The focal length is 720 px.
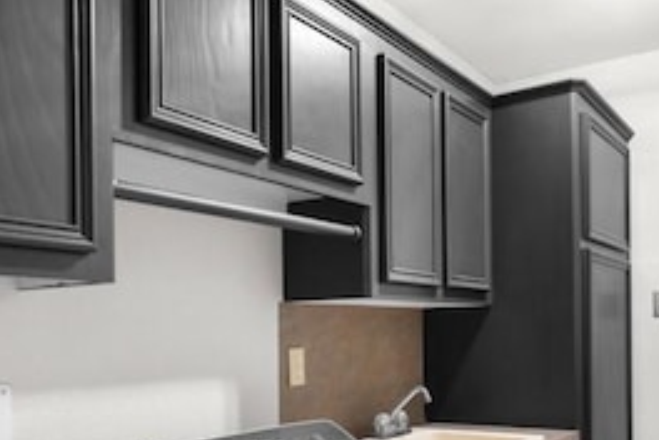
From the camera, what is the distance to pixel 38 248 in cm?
121

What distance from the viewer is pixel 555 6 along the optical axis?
9.02 feet

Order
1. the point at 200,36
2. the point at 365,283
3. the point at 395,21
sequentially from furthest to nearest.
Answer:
the point at 395,21 > the point at 365,283 > the point at 200,36

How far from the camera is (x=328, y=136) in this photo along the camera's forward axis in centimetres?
184

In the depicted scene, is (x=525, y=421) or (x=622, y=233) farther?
(x=622, y=233)

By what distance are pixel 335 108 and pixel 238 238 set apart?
455mm

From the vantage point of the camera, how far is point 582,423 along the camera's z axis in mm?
2400

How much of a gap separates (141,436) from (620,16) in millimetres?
2317

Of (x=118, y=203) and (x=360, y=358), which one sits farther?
(x=360, y=358)

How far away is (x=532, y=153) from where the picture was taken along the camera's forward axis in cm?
260

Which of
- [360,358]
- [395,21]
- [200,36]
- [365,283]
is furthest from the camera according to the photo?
[395,21]

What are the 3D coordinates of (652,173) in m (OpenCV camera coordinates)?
(1.42, -0.20, 3.04)

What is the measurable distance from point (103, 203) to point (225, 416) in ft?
2.75

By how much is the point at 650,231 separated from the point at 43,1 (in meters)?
2.58

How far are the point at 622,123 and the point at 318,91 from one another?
170 cm

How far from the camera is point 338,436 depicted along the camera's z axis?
5.96 ft

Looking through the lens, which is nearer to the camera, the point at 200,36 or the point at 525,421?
the point at 200,36

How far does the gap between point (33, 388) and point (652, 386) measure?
2464mm

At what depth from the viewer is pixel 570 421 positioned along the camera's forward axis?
2.40 metres

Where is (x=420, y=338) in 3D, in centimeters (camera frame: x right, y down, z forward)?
(37, 48, 279)

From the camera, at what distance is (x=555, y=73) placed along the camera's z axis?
3.41 meters

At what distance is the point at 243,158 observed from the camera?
63.4 inches

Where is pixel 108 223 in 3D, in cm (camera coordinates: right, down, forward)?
(-38, 1, 131)
